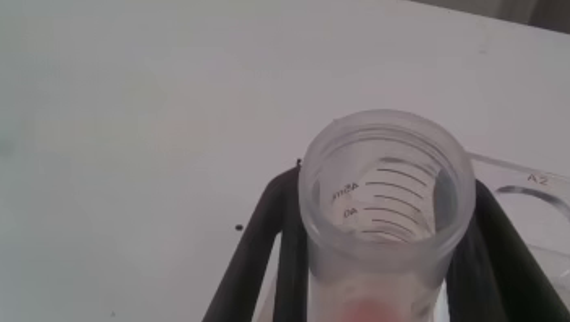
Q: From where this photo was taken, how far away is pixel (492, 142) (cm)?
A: I'd say 24.3 cm.
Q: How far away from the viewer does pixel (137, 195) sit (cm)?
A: Roughly 22.8 cm from the viewpoint.
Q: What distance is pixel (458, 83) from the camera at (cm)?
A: 26.8 cm from the camera.
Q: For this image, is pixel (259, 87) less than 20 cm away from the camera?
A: No.
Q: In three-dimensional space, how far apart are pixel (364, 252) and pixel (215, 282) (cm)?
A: My estimate is 11.6 cm.
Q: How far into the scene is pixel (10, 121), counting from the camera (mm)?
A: 256 mm or so.
